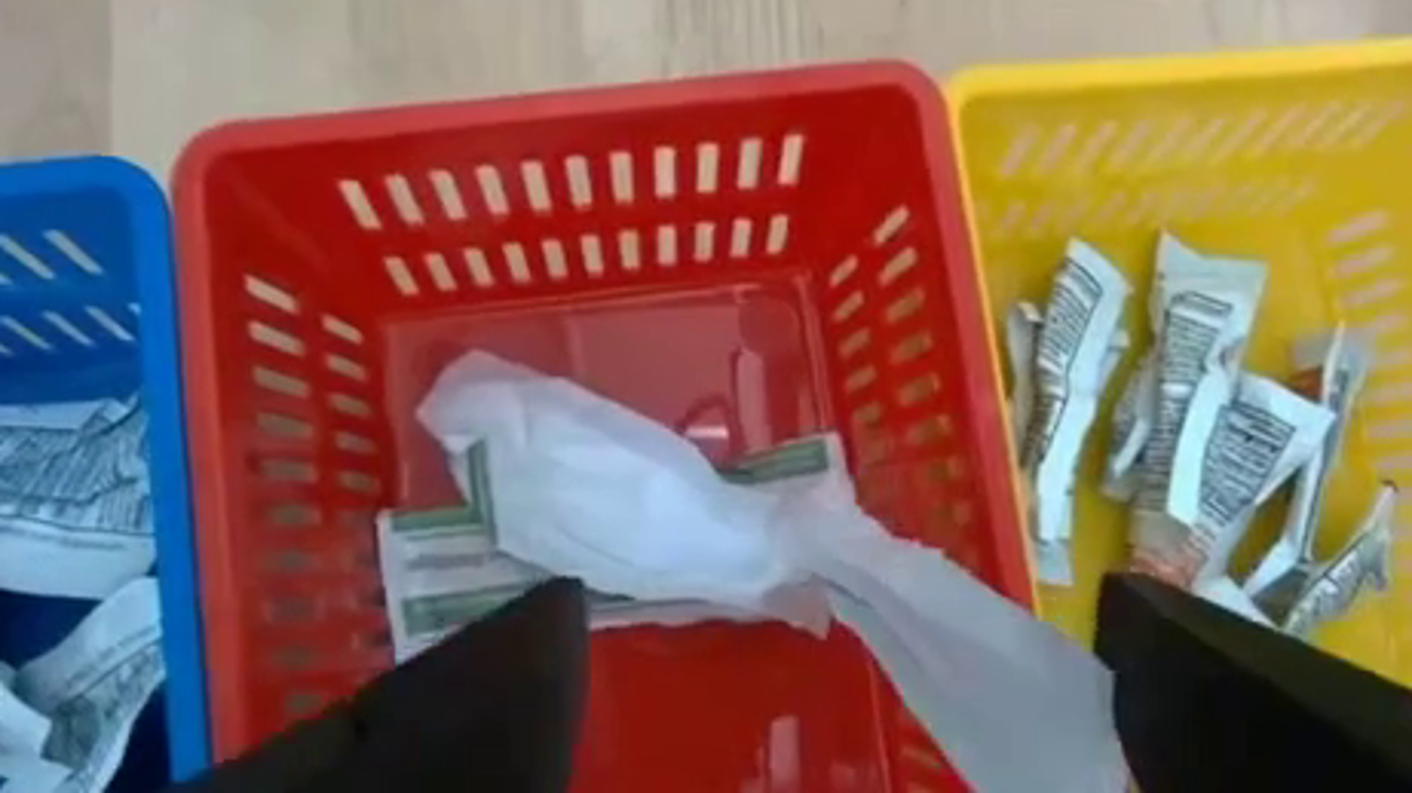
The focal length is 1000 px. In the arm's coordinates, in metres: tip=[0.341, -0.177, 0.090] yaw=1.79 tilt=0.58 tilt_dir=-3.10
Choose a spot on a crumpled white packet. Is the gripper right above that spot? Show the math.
Crumpled white packet: pixel (675, 512)
Where the gripper would land: (749, 630)
Gap right in the image ≈ -0.015 m
Gap up in the image ≈ 0.020 m
Image right, in the arm's axes = (cos(yaw), sin(yaw)) = (cos(1.79), sin(1.79)) = (-0.217, 0.976)
Image up, in the arm's axes = (-sin(yaw), cos(yaw)) = (-0.976, -0.217)
Move = gap right × image right + gap up × image up = -0.015 × (-0.217, 0.976) + 0.020 × (-0.976, -0.217) = (-0.016, -0.019) m
New position = tip + move = (0.341, -0.177) + (-0.016, -0.019) = (0.325, -0.196) m
Length of the move = √((-0.016)² + (-0.019)²) = 0.025 m
Lined up (within 0.02 m)? 0.025 ≥ 0.02, so no
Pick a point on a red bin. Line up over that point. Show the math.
Red bin: pixel (849, 225)
Where the gripper would land: (749, 630)
Gap right in the image ≈ 0.015 m
Gap up in the image ≈ 0.071 m
Image right, in the arm's axes = (cos(yaw), sin(yaw)) = (cos(1.79), sin(1.79)) = (-0.217, 0.976)
Image up, in the arm's axes = (-sin(yaw), cos(yaw)) = (-0.976, -0.217)
Move = gap right × image right + gap up × image up = 0.015 × (-0.217, 0.976) + 0.071 × (-0.976, -0.217) = (-0.073, -0.001) m
New position = tip + move = (0.341, -0.177) + (-0.073, -0.001) = (0.268, -0.178) m
Length of the move = √((-0.073)² + (-0.001)²) = 0.073 m
Lined up already (within 0.02 m)? 0.073 ≥ 0.02, so no
